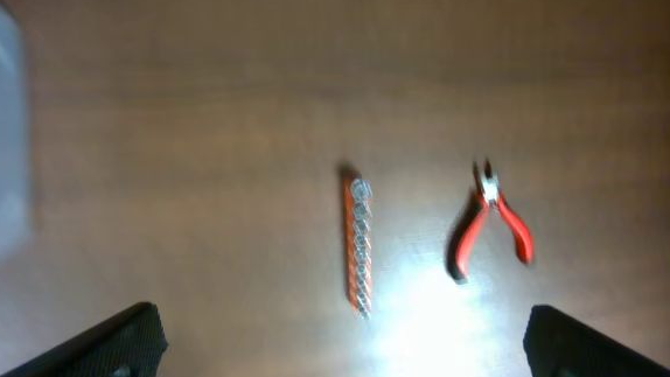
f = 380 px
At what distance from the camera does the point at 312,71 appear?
29.8 centimeters
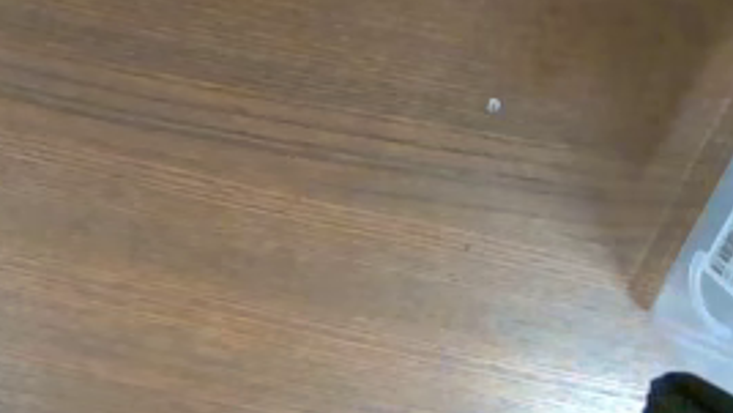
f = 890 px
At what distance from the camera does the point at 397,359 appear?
37.3 centimeters
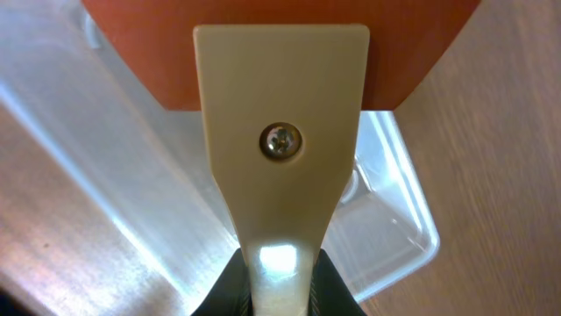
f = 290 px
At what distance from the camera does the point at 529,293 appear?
38.4 centimeters
